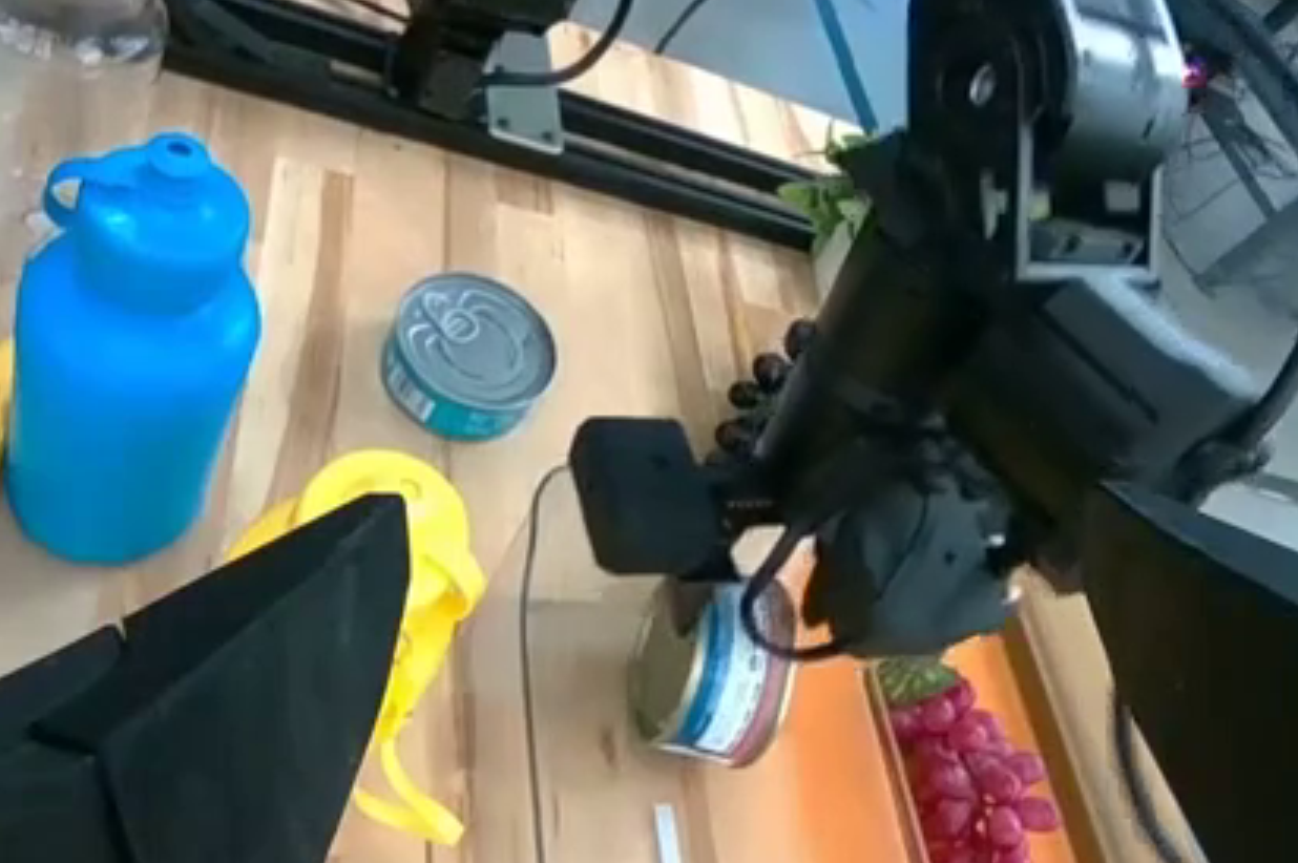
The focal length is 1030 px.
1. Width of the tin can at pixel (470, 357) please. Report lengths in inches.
3.2
